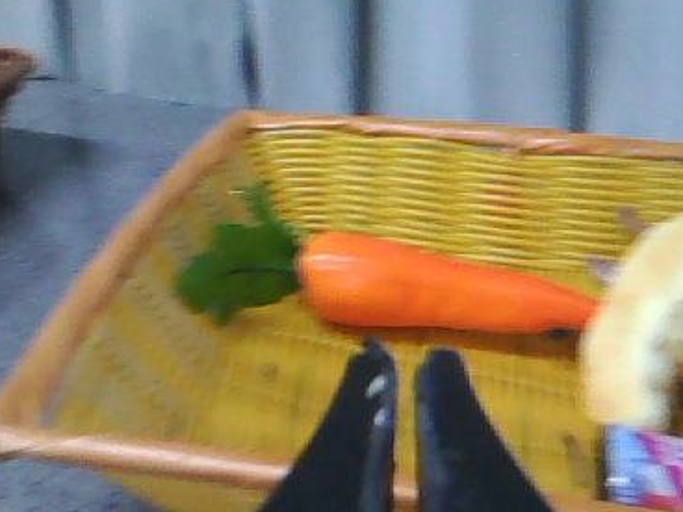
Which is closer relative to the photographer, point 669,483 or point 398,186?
point 669,483

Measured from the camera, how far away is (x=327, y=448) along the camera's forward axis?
0.09 m

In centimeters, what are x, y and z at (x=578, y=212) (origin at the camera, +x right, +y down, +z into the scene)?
(12.3, -2.2, 46.7)

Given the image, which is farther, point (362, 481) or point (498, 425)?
point (498, 425)

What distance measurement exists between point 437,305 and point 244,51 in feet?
1.14

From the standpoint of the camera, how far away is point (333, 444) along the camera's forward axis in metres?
0.09

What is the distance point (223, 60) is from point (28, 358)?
0.42 m

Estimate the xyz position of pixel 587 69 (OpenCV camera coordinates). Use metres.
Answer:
(0.180, -0.136, 0.646)

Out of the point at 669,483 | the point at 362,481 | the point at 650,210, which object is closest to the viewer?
the point at 362,481

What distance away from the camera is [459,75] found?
2.118 ft

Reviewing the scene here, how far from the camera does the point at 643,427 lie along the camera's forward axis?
0.33m

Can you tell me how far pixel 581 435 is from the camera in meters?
0.35

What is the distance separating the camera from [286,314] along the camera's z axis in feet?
1.38

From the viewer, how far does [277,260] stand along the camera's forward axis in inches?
16.19

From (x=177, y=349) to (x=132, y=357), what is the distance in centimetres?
2.8

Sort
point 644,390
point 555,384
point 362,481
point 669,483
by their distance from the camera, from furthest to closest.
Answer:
point 555,384 > point 644,390 > point 669,483 > point 362,481

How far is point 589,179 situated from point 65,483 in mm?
285

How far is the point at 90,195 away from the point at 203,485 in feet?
1.09

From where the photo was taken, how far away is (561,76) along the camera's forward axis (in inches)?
24.98

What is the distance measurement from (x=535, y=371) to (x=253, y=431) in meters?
0.12

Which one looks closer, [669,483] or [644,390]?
[669,483]

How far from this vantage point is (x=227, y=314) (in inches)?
15.95

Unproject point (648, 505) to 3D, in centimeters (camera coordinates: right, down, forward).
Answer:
(8.8, 7.1, 26.5)
